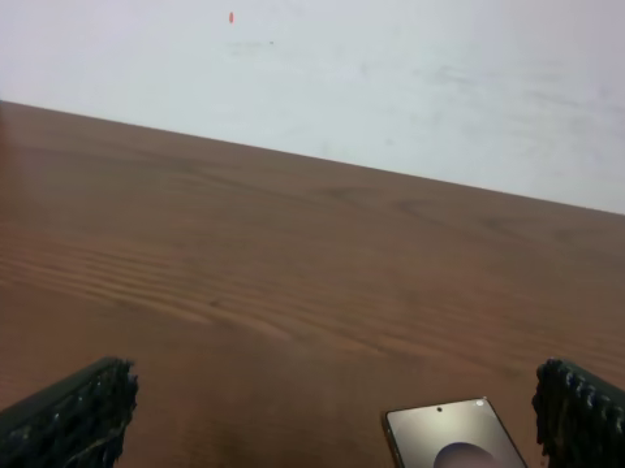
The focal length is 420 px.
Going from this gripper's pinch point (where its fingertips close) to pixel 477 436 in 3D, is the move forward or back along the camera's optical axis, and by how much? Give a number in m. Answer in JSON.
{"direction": "forward", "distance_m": 0.162}

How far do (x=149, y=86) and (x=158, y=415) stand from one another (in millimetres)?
492

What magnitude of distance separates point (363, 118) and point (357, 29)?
11.4cm

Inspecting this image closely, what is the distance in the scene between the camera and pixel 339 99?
57.7cm

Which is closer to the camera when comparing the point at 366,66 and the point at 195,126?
the point at 366,66

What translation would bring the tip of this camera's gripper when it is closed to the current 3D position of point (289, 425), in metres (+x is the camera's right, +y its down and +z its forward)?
(-0.019, 0.085, 0.168)

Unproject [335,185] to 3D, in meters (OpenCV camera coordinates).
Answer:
(0.031, -0.064, 0.556)

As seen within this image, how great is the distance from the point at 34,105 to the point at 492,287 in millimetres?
686

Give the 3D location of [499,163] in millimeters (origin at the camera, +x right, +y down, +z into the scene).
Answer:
(267, -101, 586)

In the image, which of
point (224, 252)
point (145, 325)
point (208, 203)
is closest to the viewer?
point (145, 325)

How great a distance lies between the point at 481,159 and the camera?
0.588m

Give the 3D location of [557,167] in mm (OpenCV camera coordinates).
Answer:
(348, -95, 576)

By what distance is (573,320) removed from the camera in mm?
377

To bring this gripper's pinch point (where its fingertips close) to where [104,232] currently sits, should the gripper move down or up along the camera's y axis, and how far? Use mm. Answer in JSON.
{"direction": "up", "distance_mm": 36}

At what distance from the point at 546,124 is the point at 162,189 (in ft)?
1.639

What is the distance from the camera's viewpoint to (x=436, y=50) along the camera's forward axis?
1.727 ft

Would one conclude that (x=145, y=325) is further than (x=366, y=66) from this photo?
No

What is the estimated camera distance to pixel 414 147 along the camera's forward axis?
0.594 meters

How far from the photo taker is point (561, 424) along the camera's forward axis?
85 millimetres

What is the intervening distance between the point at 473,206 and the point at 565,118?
0.170m

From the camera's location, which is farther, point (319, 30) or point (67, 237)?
point (319, 30)

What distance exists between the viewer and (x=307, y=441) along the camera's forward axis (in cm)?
25.6

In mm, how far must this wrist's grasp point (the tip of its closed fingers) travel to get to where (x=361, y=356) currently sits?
230

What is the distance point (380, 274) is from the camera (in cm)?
40.5

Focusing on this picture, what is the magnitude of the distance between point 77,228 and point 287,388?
26.5 cm

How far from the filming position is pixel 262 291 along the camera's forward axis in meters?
0.365

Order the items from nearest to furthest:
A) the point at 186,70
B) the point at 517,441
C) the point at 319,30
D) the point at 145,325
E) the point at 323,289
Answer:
the point at 517,441
the point at 145,325
the point at 323,289
the point at 319,30
the point at 186,70
